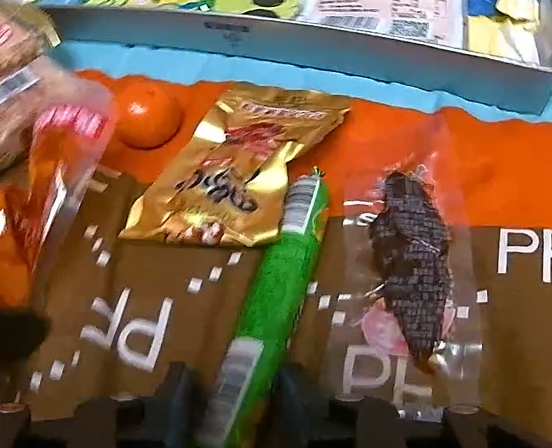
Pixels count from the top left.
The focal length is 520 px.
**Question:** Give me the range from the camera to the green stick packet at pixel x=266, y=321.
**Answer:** 16cm

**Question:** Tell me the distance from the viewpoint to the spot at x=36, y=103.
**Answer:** 23cm

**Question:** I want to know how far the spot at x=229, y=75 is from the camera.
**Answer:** 27cm

